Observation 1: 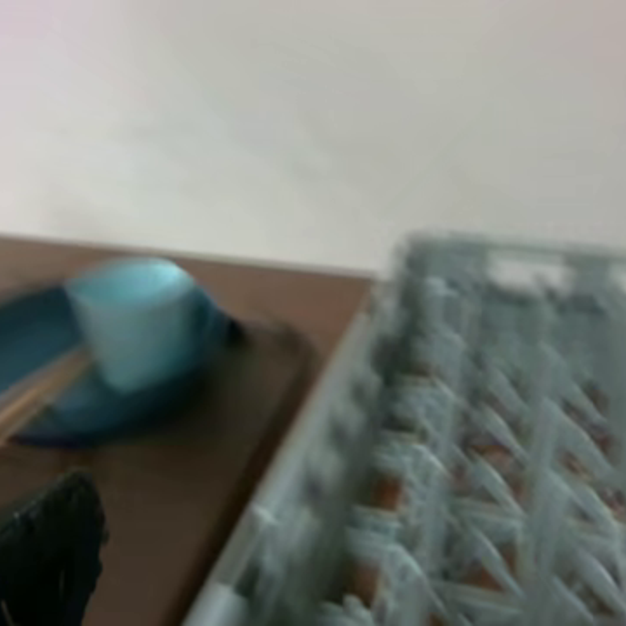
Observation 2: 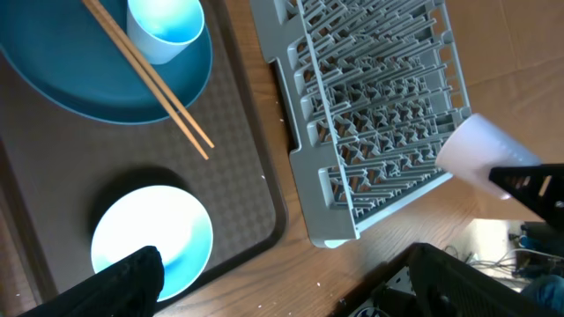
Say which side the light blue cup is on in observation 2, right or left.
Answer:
Left.
